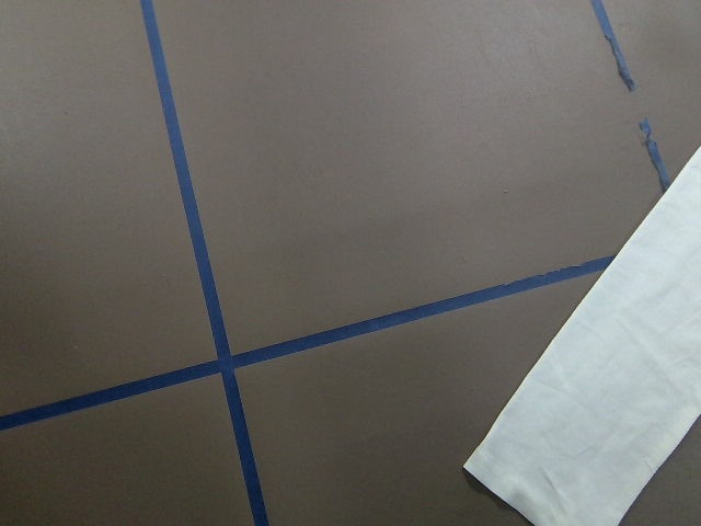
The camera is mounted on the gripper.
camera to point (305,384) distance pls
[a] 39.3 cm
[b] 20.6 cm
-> a
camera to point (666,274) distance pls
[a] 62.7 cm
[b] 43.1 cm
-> b
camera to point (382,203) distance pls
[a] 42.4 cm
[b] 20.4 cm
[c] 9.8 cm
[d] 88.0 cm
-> a
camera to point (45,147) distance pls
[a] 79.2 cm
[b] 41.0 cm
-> b
